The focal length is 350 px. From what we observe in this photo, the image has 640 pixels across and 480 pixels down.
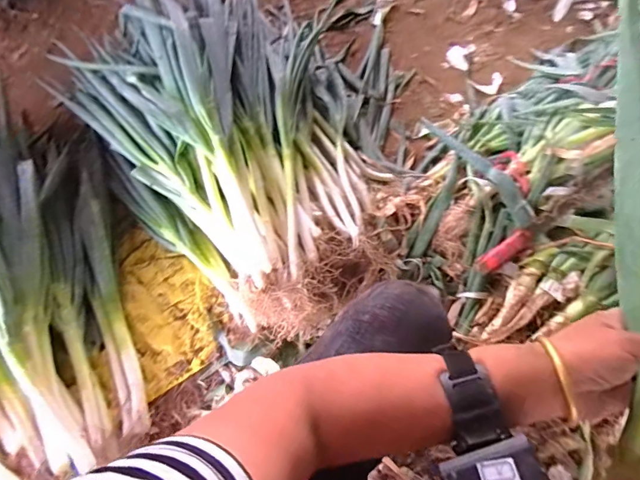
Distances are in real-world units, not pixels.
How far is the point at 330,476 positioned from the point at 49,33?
1.69m

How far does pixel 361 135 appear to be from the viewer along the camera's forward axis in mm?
1003

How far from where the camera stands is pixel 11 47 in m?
1.26

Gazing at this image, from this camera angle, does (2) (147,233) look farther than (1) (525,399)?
Yes

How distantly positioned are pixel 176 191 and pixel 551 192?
0.86 metres

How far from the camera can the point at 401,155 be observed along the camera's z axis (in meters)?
1.00

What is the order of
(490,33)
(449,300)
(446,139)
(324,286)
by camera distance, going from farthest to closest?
1. (490,33)
2. (446,139)
3. (449,300)
4. (324,286)

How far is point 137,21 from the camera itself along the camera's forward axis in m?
0.91

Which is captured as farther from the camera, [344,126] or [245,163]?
[344,126]

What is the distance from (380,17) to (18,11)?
52.45 inches

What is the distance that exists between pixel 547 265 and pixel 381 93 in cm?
67.0

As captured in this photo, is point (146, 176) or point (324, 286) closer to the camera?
point (324, 286)

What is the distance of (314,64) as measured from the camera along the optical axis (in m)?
1.13

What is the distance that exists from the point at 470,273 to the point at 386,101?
0.58 m

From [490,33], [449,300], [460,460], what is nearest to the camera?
[460,460]

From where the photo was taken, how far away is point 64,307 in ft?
2.82

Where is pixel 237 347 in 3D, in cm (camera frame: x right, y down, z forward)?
(-18.6, 24.2, 81.4)

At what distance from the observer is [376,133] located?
1.03 meters

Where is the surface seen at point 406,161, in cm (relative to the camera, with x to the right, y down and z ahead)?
(24.4, -22.5, 99.0)

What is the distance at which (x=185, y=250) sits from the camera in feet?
3.03

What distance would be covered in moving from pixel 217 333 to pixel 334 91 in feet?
2.35

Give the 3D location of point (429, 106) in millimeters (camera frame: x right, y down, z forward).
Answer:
(338, -413, 1069)

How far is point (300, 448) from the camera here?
0.25m
